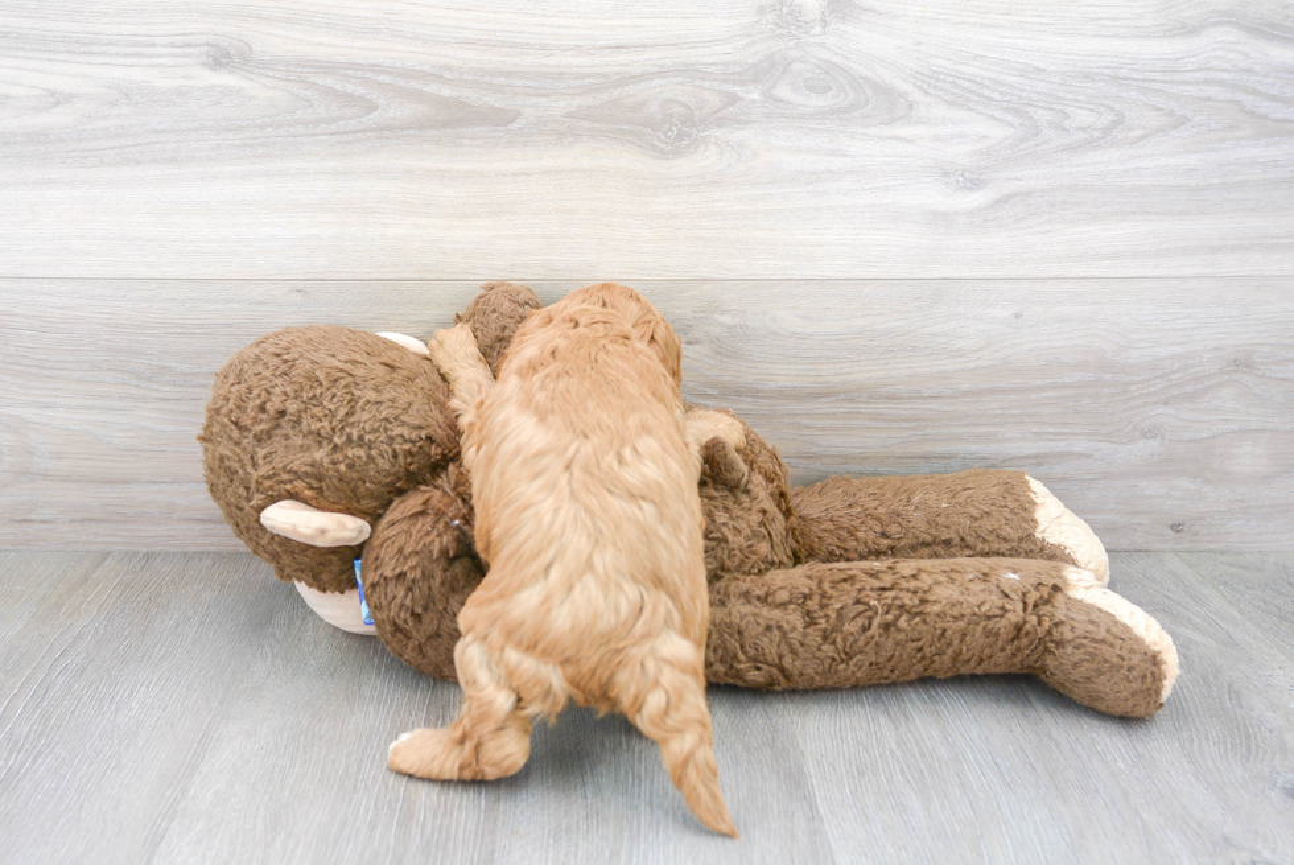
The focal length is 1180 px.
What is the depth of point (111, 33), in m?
0.822
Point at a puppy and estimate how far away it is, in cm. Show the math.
Location: (578, 544)
Edges: (515, 770), (582, 291)
Span in pixels = √((582 - 515)² + (770 - 291)²) = 484 px
Physical span ≈ 27.0 cm
Depth = focal length · physical span / span in pixels = 1180 · 27.0 / 484 = 65.8 cm
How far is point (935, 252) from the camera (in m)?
0.882
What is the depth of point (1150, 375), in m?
0.924
